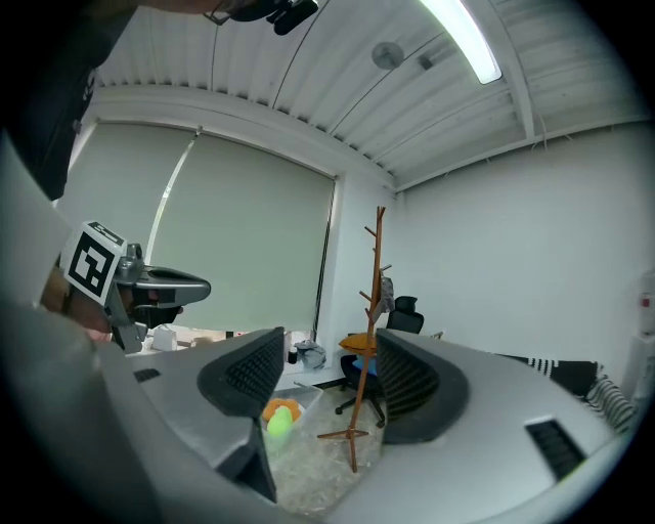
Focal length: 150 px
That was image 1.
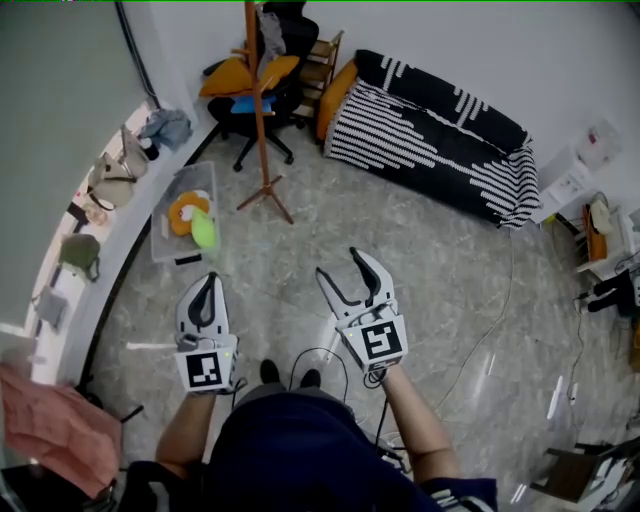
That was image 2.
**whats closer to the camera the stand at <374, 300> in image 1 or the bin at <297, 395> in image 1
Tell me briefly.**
the stand

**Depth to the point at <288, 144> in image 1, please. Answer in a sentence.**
The depth is 1.5 m.

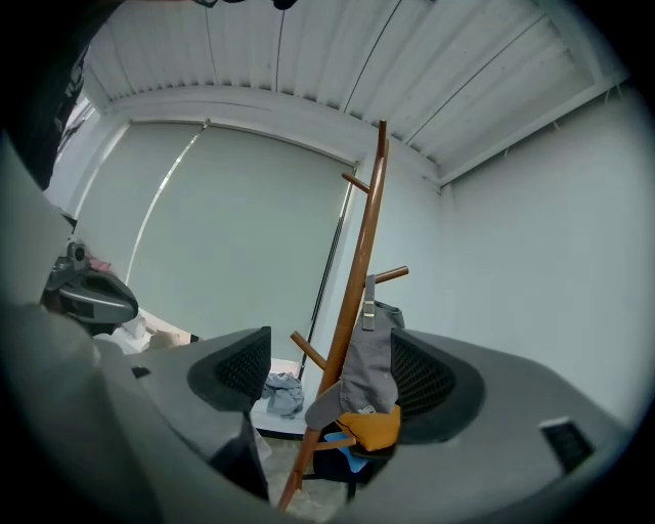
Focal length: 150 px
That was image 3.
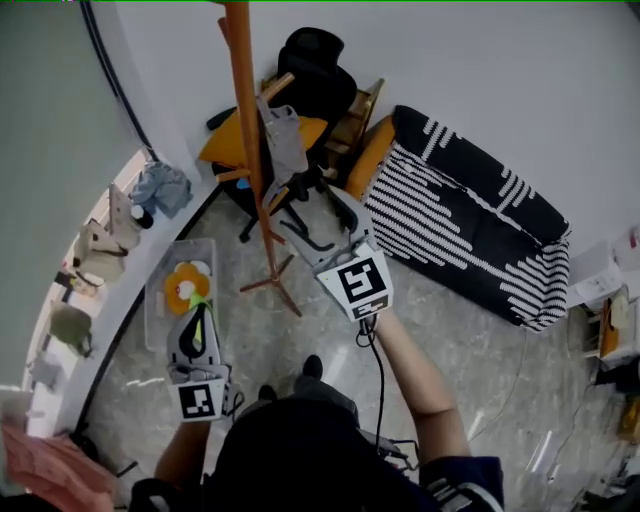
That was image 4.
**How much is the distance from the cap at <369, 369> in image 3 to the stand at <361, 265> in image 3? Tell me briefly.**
0.2 m

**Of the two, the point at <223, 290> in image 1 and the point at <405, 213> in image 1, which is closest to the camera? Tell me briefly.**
the point at <223, 290> in image 1

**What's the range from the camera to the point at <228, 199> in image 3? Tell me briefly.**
Approximately 1.2 m.

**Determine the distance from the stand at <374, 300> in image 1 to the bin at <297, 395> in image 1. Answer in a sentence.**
It comes to 1.3 m.

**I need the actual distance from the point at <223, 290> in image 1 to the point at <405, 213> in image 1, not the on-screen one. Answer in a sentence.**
That's roughly 2.6 m.

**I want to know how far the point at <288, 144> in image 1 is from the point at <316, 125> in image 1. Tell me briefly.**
Best guess: 0.4 m.

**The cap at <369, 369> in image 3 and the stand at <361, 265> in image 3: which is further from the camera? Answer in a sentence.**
I'd go with the stand.

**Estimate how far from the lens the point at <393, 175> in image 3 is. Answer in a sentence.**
Its depth is about 1.4 m.

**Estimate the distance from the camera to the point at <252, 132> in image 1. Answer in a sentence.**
The depth is 1.4 m.

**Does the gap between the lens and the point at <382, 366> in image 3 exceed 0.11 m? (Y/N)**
Y.

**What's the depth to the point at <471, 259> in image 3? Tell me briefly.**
Close to 1.1 m.

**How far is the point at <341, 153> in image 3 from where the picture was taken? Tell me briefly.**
1.4 m from the camera.

